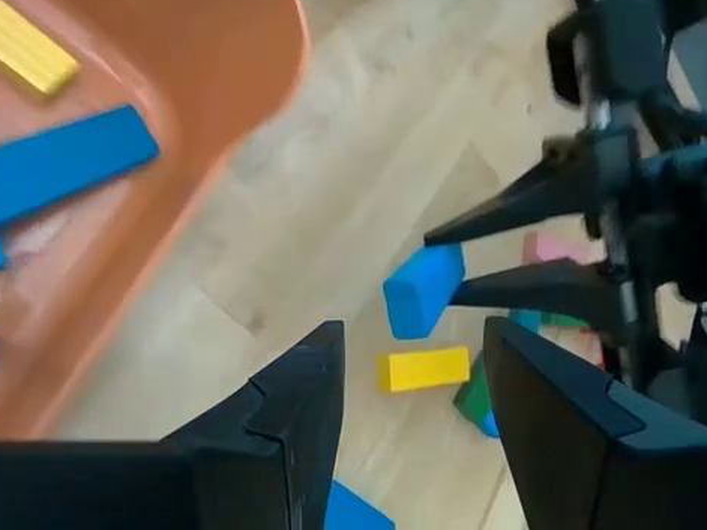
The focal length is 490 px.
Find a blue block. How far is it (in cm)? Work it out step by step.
Location: (24, 174)
Edge pixels: (36, 136), (61, 199)
Apparent size = √((61 − 36)² + (199 − 136)²) = 68 px
Real size ≈ 2.9 cm
Distance from the camera = focal length × real size / apparent size = 490 × 2.9 / 68 = 20.9 cm
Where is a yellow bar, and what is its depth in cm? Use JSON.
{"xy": [439, 367], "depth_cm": 34.6}
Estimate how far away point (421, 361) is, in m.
0.337
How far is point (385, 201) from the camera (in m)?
0.355
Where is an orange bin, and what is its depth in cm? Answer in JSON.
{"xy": [191, 54], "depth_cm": 23.1}
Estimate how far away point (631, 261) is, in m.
0.205
